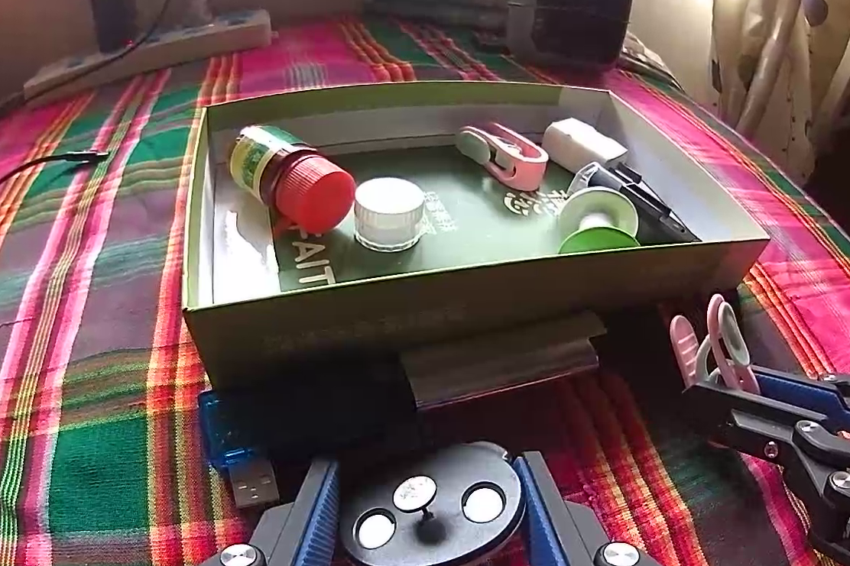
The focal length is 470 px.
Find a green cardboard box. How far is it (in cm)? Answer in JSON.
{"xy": [463, 314], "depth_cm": 14.2}
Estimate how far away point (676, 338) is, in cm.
14.4
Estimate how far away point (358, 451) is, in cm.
12.4
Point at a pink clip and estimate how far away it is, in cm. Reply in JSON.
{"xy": [501, 153], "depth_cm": 21.5}
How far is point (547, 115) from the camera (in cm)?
25.5
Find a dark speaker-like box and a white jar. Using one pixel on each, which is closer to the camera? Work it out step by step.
Dark speaker-like box: at (570, 4), depth ≈ 32.0 cm
White jar: at (388, 214), depth ≈ 16.7 cm
Depths: 16.7 < 32.0
Closer: white jar
